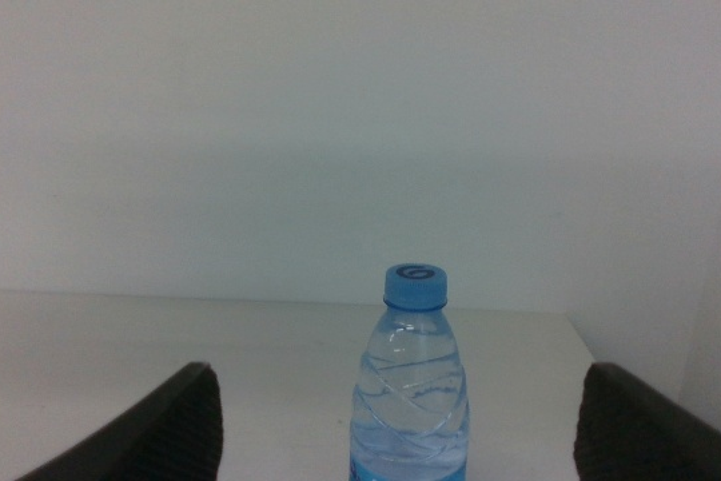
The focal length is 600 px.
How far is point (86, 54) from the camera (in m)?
0.58
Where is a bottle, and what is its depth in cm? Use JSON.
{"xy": [409, 426], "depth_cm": 29.7}
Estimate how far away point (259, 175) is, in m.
0.61
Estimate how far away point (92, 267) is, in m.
0.66
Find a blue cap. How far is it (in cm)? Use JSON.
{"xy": [415, 281], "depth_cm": 29.7}
